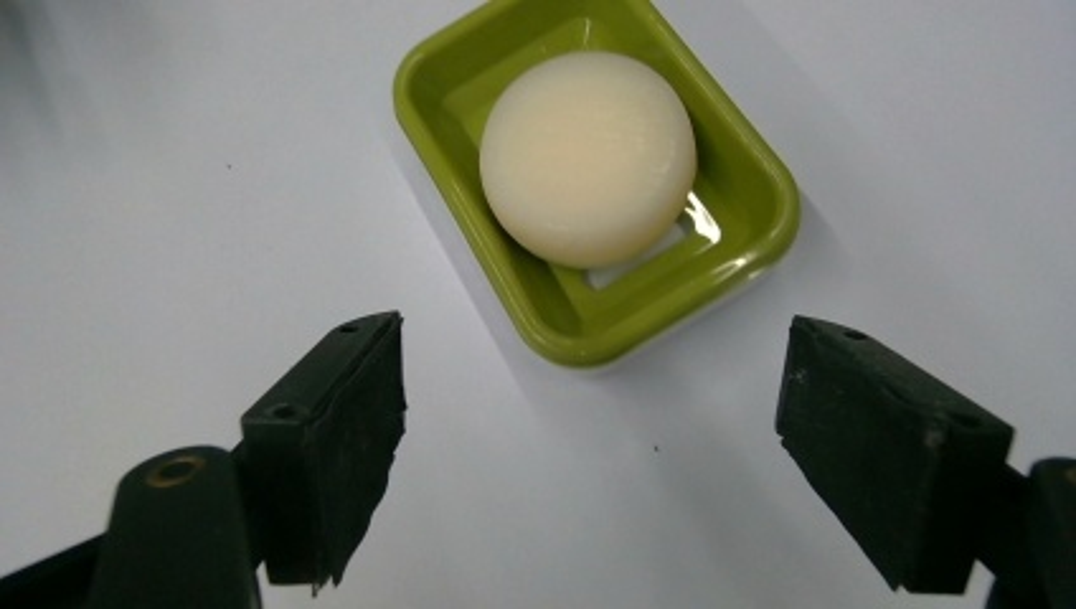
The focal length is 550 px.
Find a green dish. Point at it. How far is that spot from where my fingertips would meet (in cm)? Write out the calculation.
Where the fingertips would meet: at (580, 336), depth ≈ 11.2 cm
Green dish: at (696, 277), depth ≈ 15.9 cm
Forward = object depth − fingertip depth = 15.9 − 11.2 = 4.7 cm
Right of the fingertips ≈ 3.7 cm
Down from the fingertips ≈ -1.4 cm
Distance = √(forward² + right² + down²) = √(4.7² + 3.7² + (-1.4)²) = 6.1 cm
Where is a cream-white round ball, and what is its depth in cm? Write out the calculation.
Position in the image: (587, 138)
Edge pixels: (491, 207), (684, 111)
Size in the image = √((684 − 491)² + (207 − 111)²) = 216 px
Actual size ≈ 6.4 cm
Distance = focal length × actual size ÷ size in the image = 550 × 6.4 ÷ 216 = 16.3 cm
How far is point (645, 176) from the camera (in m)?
0.158
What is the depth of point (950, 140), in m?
0.189
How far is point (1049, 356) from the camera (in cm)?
16.9
